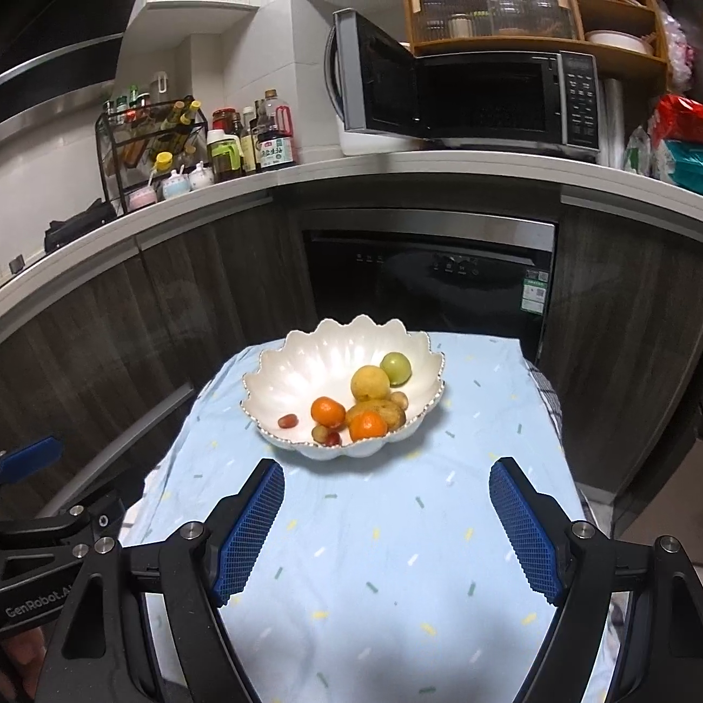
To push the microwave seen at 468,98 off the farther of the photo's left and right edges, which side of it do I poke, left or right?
right
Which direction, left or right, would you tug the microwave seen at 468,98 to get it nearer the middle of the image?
left
